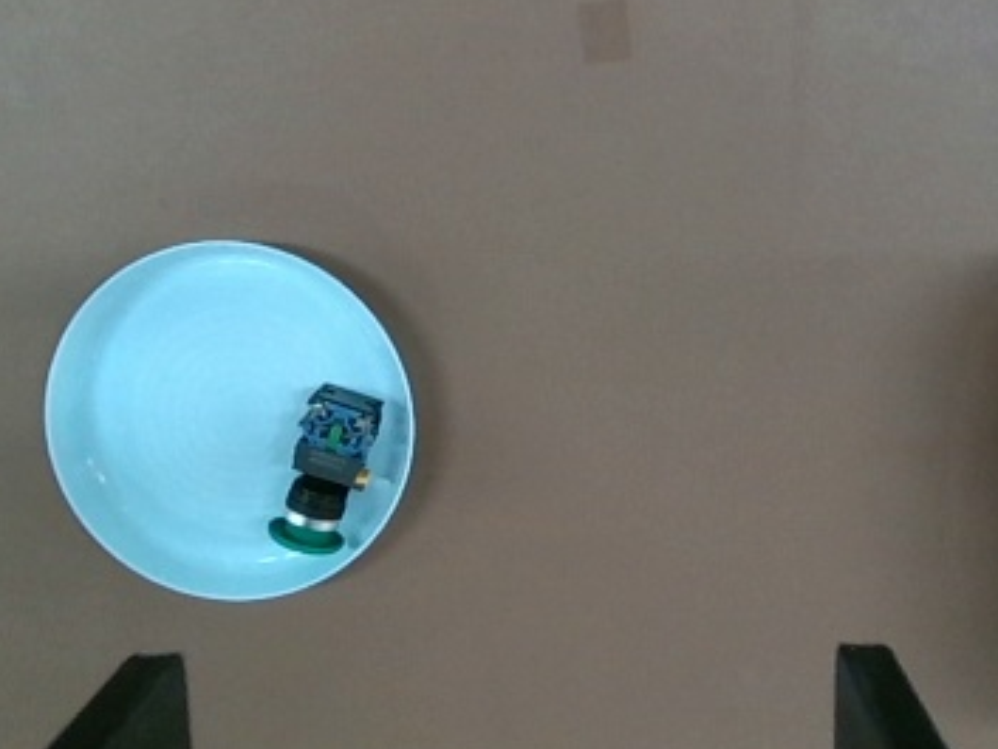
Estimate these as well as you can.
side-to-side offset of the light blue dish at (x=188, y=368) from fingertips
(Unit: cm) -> left 19.5
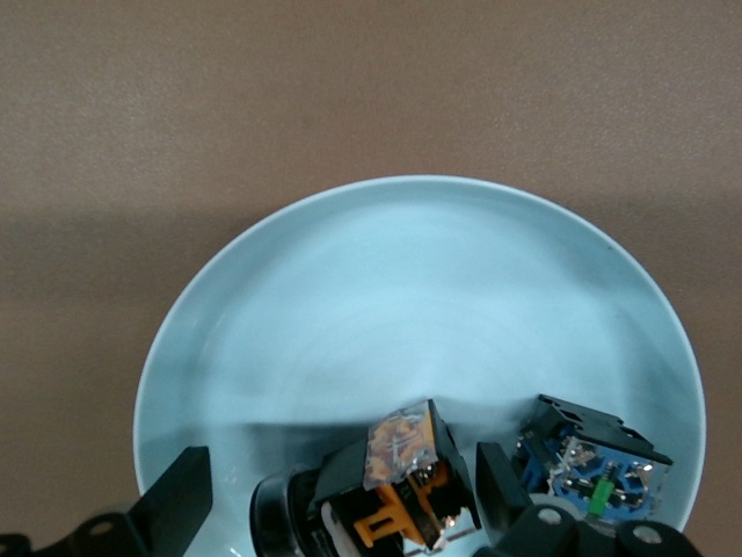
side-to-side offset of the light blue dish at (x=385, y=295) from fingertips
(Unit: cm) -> right 1.4
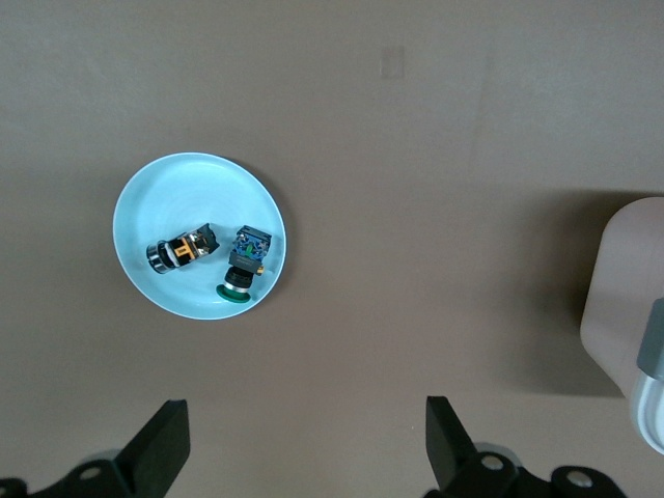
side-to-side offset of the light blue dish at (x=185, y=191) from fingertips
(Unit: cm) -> left 15.2
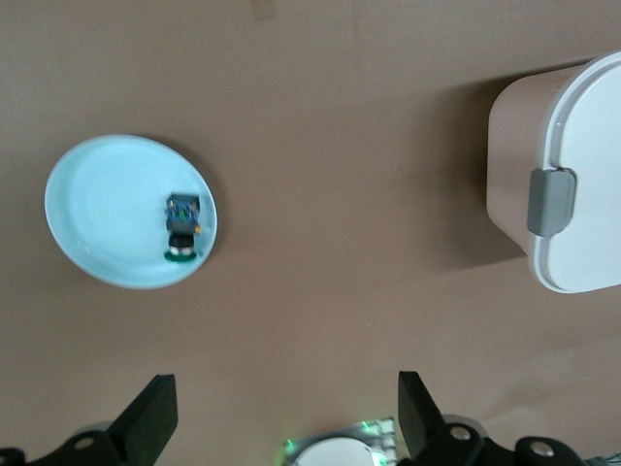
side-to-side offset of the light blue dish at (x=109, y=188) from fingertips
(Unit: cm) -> left 22.6
